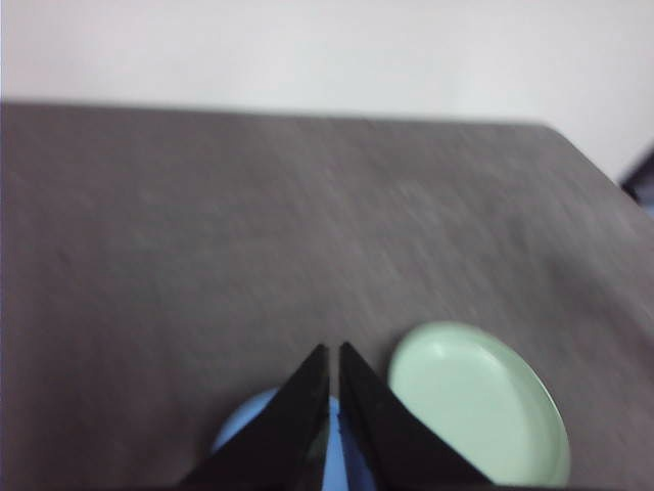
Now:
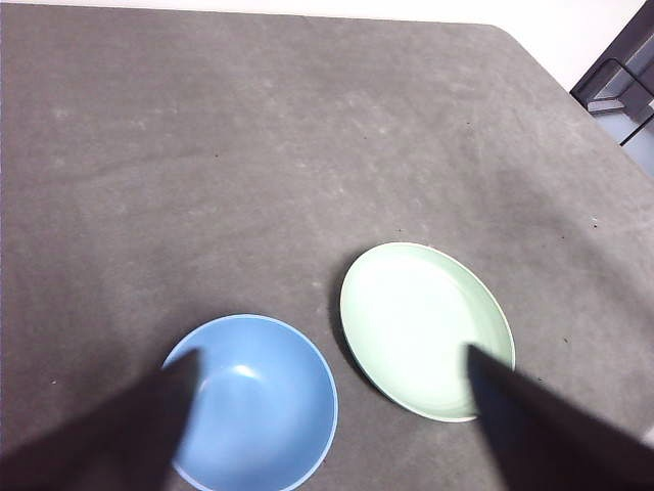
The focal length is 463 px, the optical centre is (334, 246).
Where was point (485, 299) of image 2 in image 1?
[540, 390]
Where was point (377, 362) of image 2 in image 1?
hidden
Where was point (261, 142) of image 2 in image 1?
[319, 227]
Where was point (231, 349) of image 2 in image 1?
hidden
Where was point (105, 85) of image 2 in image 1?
[187, 175]
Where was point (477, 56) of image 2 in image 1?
[525, 152]
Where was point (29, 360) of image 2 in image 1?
[100, 421]
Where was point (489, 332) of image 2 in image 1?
[545, 426]
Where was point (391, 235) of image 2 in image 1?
[442, 319]
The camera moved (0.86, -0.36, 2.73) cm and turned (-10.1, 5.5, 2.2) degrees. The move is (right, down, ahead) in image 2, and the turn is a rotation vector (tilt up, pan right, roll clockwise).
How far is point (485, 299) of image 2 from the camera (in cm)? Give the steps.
Same point in image 1: (540, 390)
Lens distortion: small
Without the rotation = (540, 390) rotated by (10.1, -5.5, -2.2) degrees = (486, 294)
Disparity in y = 294 − 299 = -5 px, too small to triangulate
Estimated depth ≈ 52.8 cm
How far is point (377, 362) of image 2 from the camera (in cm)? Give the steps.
Same point in image 1: hidden, so can't triangulate
Estimated depth ≈ 45.5 cm
